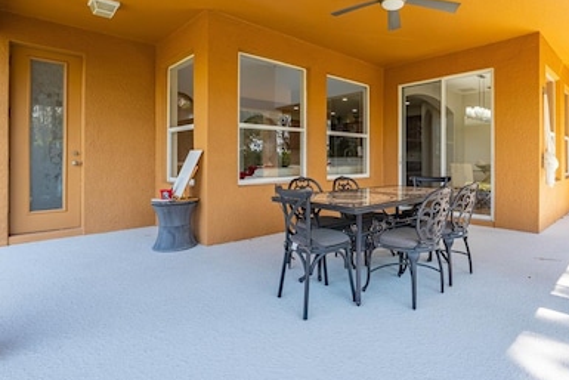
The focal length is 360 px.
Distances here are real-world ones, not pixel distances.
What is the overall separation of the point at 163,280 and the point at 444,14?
13.1 ft

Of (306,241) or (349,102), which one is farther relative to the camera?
(349,102)

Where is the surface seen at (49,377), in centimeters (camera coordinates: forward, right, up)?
(204, -106, -86)

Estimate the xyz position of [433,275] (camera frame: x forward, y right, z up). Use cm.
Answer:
(306, 133, -75)

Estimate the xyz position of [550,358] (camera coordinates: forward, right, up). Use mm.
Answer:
(1694, 1361, -860)

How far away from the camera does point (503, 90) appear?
462 centimetres

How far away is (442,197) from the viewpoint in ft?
8.09

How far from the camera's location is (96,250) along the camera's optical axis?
4538 millimetres

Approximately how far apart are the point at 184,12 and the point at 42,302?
3209mm

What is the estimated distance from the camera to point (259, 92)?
4.90m

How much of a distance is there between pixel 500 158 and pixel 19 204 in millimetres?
6258

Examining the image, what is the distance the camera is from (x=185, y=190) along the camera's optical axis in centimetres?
461

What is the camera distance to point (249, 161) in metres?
4.88

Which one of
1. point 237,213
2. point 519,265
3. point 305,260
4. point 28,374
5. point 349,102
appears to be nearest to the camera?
point 28,374

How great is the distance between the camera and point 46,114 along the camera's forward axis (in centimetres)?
521

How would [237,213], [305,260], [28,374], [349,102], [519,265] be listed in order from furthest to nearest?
[349,102]
[237,213]
[519,265]
[305,260]
[28,374]

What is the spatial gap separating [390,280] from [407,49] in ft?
12.5

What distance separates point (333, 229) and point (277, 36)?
3.14m

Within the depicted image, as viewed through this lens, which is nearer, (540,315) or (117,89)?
(540,315)

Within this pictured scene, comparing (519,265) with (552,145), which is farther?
(552,145)

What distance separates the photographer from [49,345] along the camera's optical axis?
7.79ft

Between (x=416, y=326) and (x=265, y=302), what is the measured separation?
1078mm

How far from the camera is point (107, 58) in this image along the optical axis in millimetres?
5376
